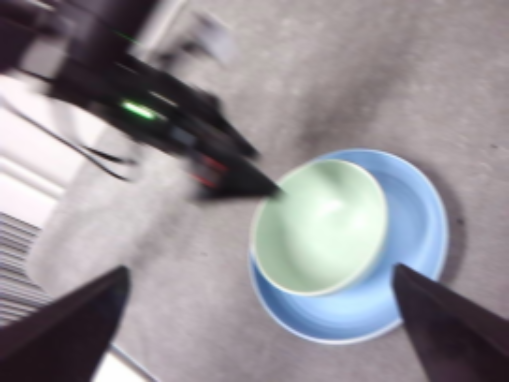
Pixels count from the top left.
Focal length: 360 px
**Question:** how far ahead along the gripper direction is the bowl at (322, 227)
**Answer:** Approx. 24.4 cm.

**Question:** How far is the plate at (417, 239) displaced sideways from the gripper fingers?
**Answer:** 14.3 cm right.

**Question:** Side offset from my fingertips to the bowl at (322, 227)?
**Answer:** 6.7 cm right.

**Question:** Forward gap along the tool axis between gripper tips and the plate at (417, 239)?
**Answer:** Approx. 18.6 cm.

